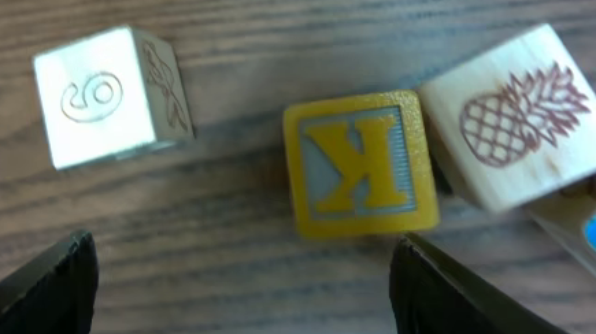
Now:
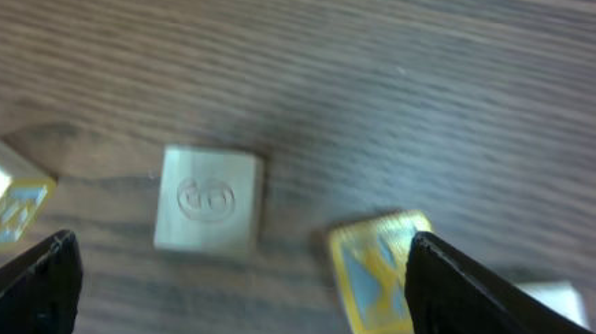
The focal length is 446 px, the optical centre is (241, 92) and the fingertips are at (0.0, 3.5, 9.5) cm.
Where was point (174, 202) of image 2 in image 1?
[58, 113]
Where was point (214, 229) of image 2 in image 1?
[109, 123]
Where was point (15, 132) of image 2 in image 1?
out of view
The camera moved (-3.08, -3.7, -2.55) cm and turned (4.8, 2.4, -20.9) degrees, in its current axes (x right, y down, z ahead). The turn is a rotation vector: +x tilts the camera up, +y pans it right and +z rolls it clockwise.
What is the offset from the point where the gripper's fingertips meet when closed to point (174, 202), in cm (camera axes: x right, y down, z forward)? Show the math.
In image 1: (58, 113)
Lens distortion: small
Without the rotation = (58, 113) rotated by (-4.8, -2.4, 20.9) degrees = (34, 79)
Parallax in x = 34 - 174 = -140 px
Pixels from centre = 34 - 241 = -207 px
Depth = (focal length * move right - pixels from centre * move ahead) / parallax = (446 * (-3.08) - (-207) * (-2.55)) / (-140) = (-1373.68 - 527.85) / (-140) = -1901.53 / (-140) = 13.6 cm
Right of the camera = (x - centre x) * depth / focal length = (174 - 241) * 13.6 / 446 = -2.0 cm
Down from the camera = (y - centre y) * depth / focal length = (202 - 92) * 13.6 / 446 = 3.4 cm
Offset = (right, down, depth) - fingertips = (-2.0, 3.4, 13.6) - (0.0, 3.5, 9.5) = (-2.0, -0.1, 4.1) cm
Between the fingers? no
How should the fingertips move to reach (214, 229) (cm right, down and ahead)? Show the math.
In image 1: (109, 123)
Lens distortion: small
Without the rotation = (109, 123) rotated by (-4.8, -2.4, 20.9) degrees = (79, 107)
Parallax in x = 79 - 214 = -135 px
Pixels from centre = 79 - 241 = -162 px
Depth = (focal length * move right - pixels from centre * move ahead) / parallax = (446 * (-3.08) - (-162) * (-2.55)) / (-135) = (-1373.68 - 413.1) / (-135) = -1786.78 / (-135) = 13.2 cm
Right of the camera = (x - centre x) * depth / focal length = (214 - 241) * 13.2 / 446 = -0.8 cm
Down from the camera = (y - centre y) * depth / focal length = (229 - 92) * 13.2 / 446 = 4.1 cm
Offset = (right, down, depth) - fingertips = (-0.8, 4.1, 13.2) - (0.0, 3.5, 9.5) = (-0.8, 0.6, 3.7) cm
Between the fingers? no
